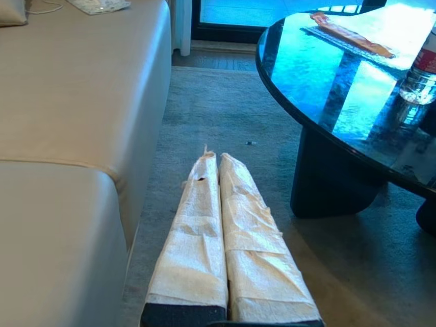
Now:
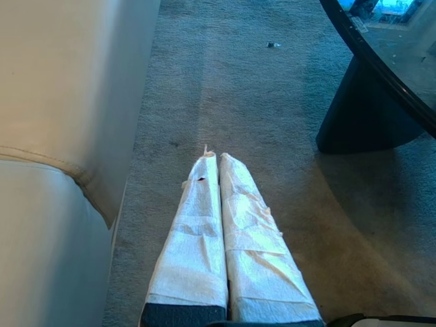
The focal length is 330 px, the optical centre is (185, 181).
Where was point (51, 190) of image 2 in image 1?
[101, 183]
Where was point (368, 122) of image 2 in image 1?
[325, 184]
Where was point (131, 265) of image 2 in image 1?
[137, 308]
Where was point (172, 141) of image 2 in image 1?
[173, 210]
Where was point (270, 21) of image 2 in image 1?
[247, 128]
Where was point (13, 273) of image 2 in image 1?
[77, 222]
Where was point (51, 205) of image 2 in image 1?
[100, 191]
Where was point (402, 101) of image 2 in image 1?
[324, 137]
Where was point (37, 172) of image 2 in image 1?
[93, 173]
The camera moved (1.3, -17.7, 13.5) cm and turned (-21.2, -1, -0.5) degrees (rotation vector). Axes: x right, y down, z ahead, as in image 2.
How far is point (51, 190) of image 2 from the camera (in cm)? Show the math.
In image 1: (101, 183)
Lens distortion: small
With the camera's turn undone = (101, 183) rotated by (21.2, 1, 0.5) degrees = (102, 55)
Shift in y = 55 − 190 = -135 px
Pixels from centre = 55 − 181 = -126 px
Depth = (focal length × move down − pixels from centre × move ahead) / shift = (330 × (-17.7) − (-126) × 13.5) / (-135) = (-5841 − (-1701)) / (-135) = -4140 / (-135) = 30.7 cm
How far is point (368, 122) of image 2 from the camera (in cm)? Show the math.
In image 1: (325, 184)
Lens distortion: small
With the camera's turn undone = (325, 184) rotated by (21.2, 1, 0.5) degrees = (342, 57)
Shift in y = 57 − 122 = -65 px
Pixels from centre = 57 − 181 = -124 px
Depth = (focal length × move down − pixels from centre × move ahead) / shift = (330 × (-17.7) − (-124) × 13.5) / (-65) = (-5841 − (-1674)) / (-65) = -4167 / (-65) = 64.1 cm
